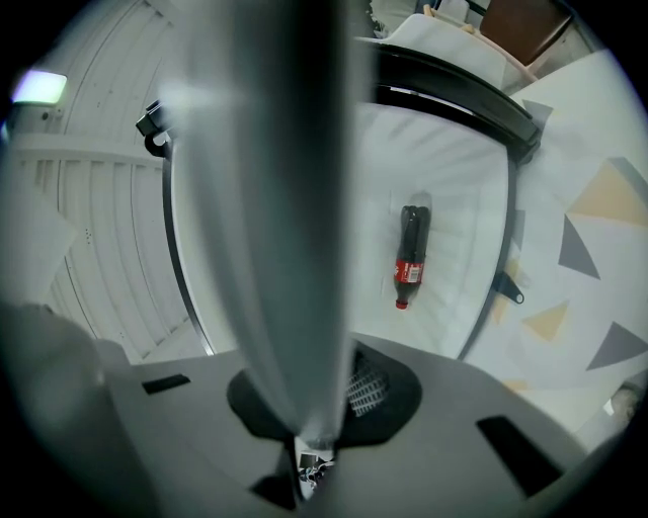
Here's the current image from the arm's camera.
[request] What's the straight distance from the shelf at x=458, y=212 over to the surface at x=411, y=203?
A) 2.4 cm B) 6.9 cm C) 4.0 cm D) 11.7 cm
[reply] D) 11.7 cm
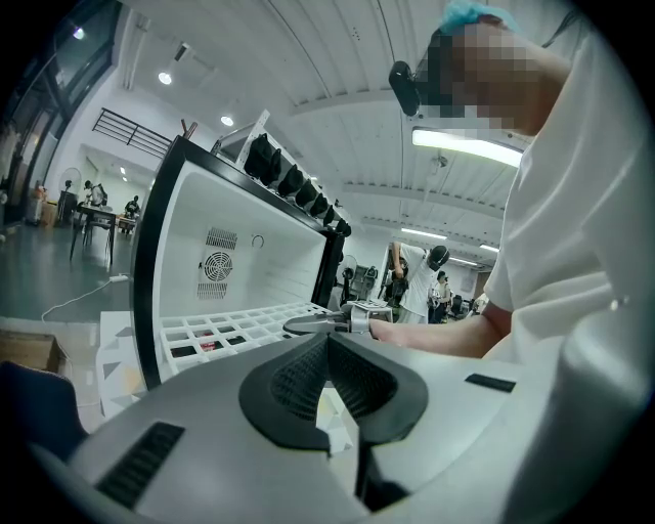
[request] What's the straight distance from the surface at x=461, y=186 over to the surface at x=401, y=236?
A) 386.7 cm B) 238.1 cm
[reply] B) 238.1 cm
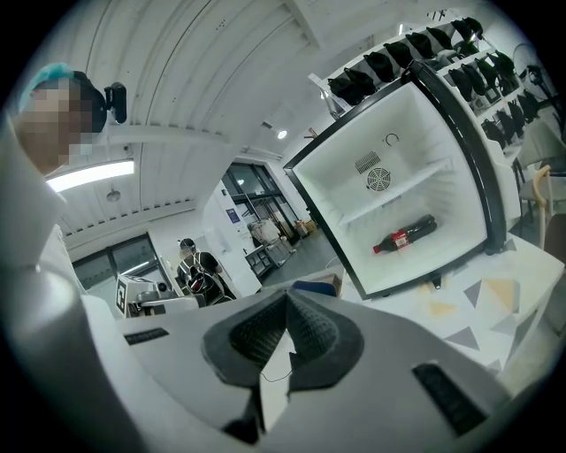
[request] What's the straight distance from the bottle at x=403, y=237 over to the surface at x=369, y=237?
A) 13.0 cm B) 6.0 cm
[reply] A) 13.0 cm
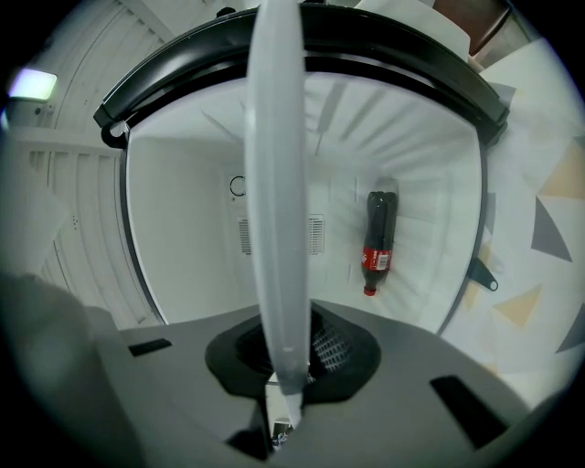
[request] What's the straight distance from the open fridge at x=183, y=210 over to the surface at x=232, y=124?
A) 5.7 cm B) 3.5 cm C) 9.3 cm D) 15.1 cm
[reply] D) 15.1 cm
